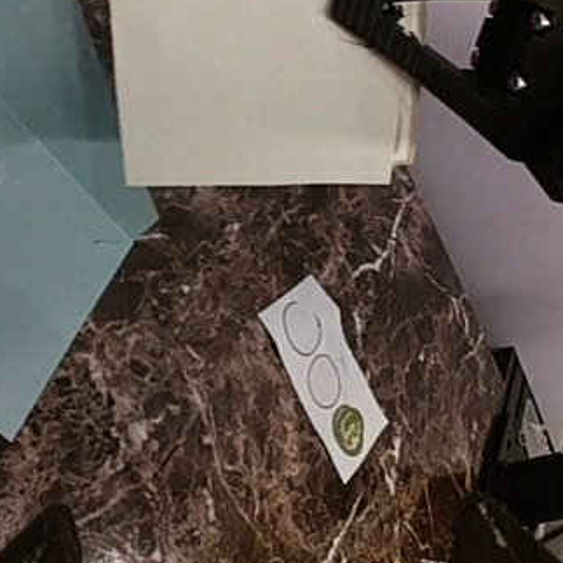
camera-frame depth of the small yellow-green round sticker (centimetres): 34.2
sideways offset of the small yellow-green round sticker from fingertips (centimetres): 5.1 right
